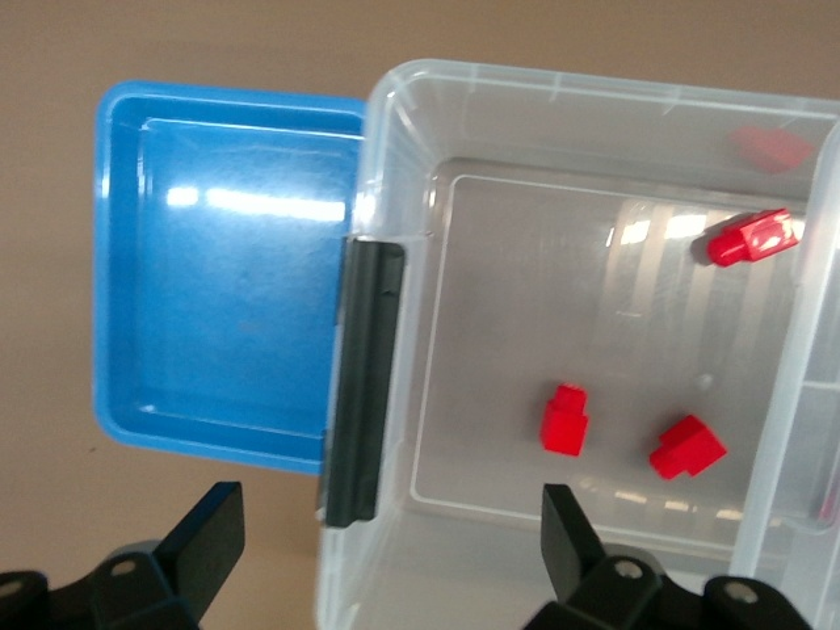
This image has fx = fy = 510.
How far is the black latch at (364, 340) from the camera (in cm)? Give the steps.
Real size: about 17.8 cm
Edges: (342, 527), (377, 240)
Apparent size = sqrt((377 - 342)^2 + (527 - 240)^2) = 289 px
Depth = focal length * real size / apparent size = 510 * 17.8 / 289 = 31.4 cm
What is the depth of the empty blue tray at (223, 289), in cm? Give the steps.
Real size: about 33.2 cm
Edges: (187, 453), (233, 90)
Apparent size = sqrt((233 - 187)^2 + (453 - 90)^2) = 366 px
Depth = focal length * real size / apparent size = 510 * 33.2 / 366 = 46.3 cm
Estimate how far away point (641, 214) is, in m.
0.43
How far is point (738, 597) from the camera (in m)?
0.09
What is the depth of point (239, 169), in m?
0.46
